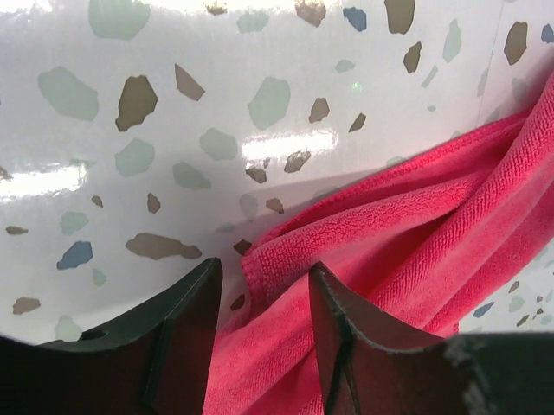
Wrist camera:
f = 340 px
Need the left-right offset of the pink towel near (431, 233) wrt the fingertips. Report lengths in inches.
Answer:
Right by 3.3 inches.
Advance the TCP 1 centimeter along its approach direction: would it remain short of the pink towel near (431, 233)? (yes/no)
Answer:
Yes.
